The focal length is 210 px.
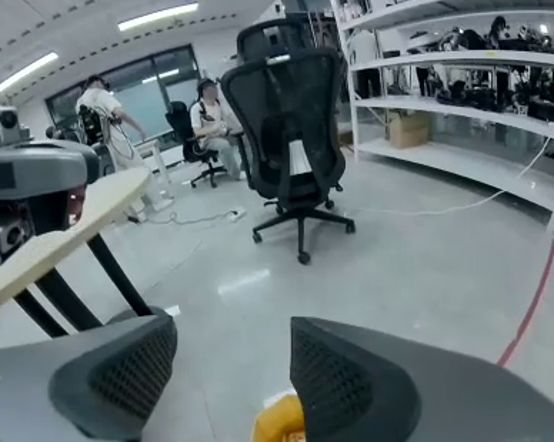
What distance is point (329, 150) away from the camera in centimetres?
109.7

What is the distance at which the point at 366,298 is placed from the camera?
996mm

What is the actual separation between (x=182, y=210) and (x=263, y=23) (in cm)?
198.9

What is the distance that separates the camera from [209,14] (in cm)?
324.0

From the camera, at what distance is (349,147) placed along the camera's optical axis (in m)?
2.955

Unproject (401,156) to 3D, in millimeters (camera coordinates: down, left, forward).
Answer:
(-613, -1236, 1991)

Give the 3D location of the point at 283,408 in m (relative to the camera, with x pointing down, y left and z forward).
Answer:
(0.446, -0.036, 0.430)

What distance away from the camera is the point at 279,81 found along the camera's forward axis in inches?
32.26

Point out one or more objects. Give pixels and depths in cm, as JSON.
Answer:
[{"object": "black office chair", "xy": [293, 144], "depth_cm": 100.2}]

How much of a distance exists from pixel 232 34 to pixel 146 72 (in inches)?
86.71

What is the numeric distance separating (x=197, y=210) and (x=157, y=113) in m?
3.652

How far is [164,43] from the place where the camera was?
3447 millimetres

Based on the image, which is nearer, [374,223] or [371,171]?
[374,223]

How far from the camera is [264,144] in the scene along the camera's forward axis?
107.3cm

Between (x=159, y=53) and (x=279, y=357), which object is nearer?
(x=279, y=357)

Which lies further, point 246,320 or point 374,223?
point 374,223

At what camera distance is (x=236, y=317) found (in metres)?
1.011

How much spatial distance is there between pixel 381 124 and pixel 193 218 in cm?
269.0
